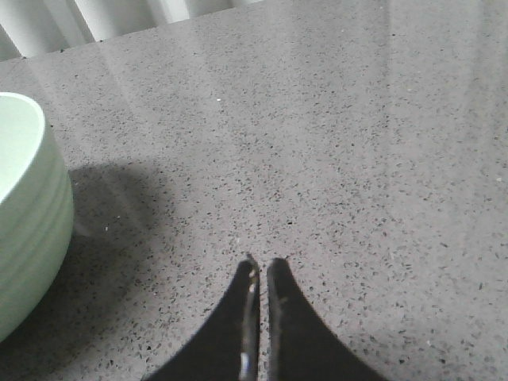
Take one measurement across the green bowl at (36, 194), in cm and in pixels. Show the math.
True size ≈ 11.5 cm
Opposite edges: (36, 103), (36, 304)
Size in pixels = 304 - 103 = 201 px
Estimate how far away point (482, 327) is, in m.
0.181
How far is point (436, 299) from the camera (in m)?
0.195
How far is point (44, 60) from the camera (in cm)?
58.0
